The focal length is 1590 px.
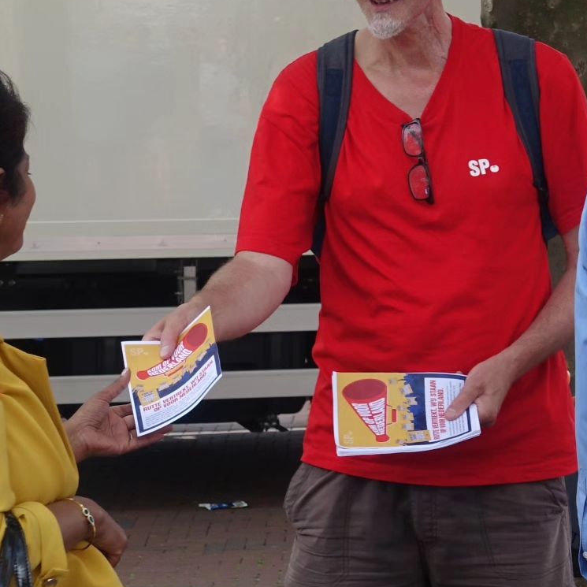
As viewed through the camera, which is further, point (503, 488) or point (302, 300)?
point (302, 300)

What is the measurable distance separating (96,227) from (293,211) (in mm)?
4778

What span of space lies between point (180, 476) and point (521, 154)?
6.39 meters

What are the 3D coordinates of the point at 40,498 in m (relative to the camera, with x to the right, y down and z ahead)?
(-0.38, 0.30, 2.36)

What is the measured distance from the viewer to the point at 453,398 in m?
2.77

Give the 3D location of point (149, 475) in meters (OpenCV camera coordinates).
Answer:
(-0.83, 1.05, 9.13)

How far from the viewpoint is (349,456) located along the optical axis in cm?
293

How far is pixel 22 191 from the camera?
8.03ft

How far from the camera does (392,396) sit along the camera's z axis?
278 centimetres

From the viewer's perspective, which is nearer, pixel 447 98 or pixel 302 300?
pixel 447 98

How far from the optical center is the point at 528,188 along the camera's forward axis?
9.66 ft

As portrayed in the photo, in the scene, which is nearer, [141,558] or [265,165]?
[265,165]

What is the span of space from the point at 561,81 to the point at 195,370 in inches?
38.3

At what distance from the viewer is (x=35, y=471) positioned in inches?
92.4

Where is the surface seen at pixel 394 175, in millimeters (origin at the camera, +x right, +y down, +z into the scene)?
(186, -217, 2938)

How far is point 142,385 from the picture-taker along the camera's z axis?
2563mm

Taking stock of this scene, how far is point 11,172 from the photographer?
7.97 ft

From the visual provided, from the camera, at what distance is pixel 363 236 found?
9.67 feet

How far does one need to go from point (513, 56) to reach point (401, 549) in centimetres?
96

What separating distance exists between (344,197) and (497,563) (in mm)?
740

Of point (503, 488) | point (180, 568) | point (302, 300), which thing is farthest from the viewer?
point (302, 300)

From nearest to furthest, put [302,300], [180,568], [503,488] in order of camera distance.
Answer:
[503,488], [180,568], [302,300]

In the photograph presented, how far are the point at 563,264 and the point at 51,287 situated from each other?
4.67 meters
